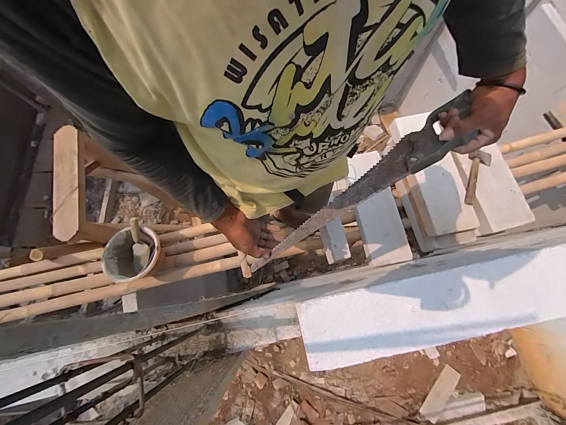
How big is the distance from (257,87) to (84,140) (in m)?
1.418

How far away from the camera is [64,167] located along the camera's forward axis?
1099mm

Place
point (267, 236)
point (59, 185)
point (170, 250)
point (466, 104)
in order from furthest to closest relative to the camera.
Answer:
1. point (170, 250)
2. point (59, 185)
3. point (267, 236)
4. point (466, 104)

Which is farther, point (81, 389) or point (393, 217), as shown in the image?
point (393, 217)

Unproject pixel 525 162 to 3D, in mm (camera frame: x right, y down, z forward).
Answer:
(1681, -344, 1664)

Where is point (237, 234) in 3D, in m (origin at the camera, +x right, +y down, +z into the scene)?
(-0.093, 0.046, 0.489)

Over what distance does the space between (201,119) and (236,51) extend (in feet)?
0.216

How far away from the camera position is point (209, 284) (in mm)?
2476

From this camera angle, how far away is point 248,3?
132 millimetres

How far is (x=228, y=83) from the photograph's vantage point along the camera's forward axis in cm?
16.7

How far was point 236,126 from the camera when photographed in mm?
204

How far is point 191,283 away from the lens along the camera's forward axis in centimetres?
219.7

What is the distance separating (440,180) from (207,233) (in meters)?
1.258

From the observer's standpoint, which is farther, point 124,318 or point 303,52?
point 124,318

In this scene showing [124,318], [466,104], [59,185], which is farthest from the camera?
[59,185]

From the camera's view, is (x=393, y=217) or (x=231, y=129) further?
(x=393, y=217)

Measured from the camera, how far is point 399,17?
0.568ft

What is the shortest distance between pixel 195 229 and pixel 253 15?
1.363 m

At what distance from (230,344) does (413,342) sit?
32.6 centimetres

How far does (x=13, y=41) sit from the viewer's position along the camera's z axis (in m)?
0.146

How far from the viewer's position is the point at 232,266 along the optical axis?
1275 millimetres

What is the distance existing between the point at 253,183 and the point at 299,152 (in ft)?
0.362

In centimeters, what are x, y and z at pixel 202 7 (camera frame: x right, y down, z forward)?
(-4.4, -11.1, 13.0)
